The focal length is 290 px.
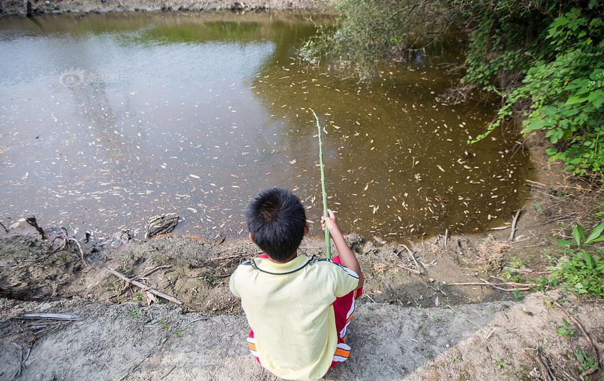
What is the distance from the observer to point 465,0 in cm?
445

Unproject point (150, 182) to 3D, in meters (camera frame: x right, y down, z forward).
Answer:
(-2.35, -0.12, 4.54)

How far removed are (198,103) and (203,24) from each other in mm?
7779

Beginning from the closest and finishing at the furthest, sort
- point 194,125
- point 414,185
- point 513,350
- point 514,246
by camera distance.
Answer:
1. point 513,350
2. point 514,246
3. point 414,185
4. point 194,125

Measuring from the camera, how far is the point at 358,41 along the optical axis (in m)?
5.68

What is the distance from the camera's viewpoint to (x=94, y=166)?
480cm

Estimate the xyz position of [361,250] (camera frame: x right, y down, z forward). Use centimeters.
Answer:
(72, 73, 354)

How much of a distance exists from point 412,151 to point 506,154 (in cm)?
148

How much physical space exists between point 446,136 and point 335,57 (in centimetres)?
382

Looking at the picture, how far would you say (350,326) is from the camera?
2275 mm

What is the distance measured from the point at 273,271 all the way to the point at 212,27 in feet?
42.8

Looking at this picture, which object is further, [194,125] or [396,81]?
[396,81]

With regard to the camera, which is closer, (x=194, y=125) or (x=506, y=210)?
(x=506, y=210)

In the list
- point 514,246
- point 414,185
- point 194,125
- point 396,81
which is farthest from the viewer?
point 396,81

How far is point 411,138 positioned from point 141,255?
458cm

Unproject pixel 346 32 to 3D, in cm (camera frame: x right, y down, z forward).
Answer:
(87, -308, 571)

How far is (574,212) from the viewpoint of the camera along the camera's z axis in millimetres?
3416

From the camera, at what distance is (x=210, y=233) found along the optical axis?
152 inches

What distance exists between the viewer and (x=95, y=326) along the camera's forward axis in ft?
7.43

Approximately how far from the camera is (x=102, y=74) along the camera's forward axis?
7691mm

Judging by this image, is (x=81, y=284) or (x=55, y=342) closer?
(x=55, y=342)

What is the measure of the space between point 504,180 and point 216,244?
4.26m

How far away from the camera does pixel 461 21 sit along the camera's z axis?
5.56m
